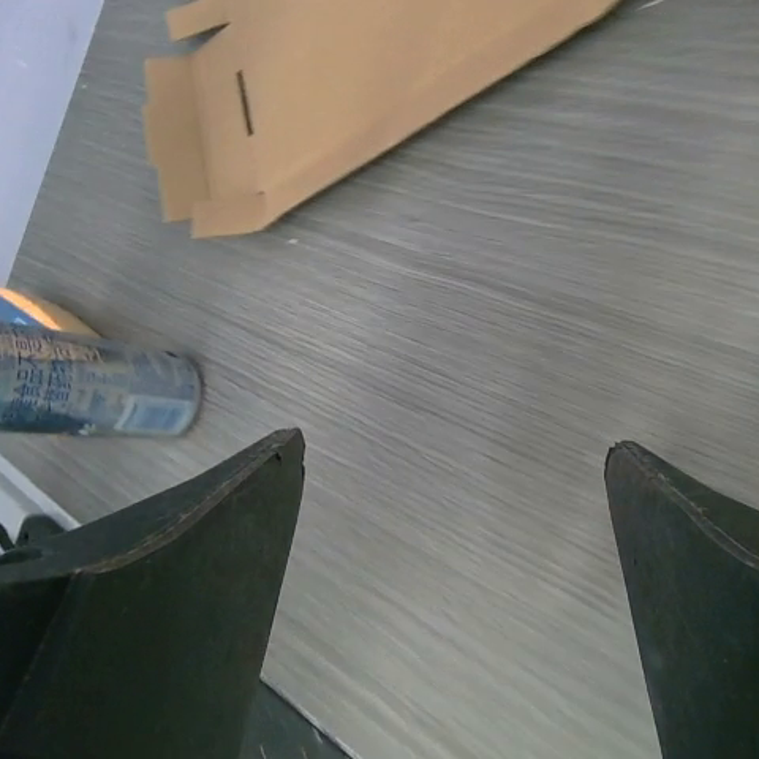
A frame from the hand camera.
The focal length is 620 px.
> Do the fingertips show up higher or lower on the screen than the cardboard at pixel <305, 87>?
lower
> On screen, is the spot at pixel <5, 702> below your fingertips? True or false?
true
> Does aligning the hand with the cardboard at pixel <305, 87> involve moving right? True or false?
false
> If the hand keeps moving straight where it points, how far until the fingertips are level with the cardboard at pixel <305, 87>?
26.7 cm
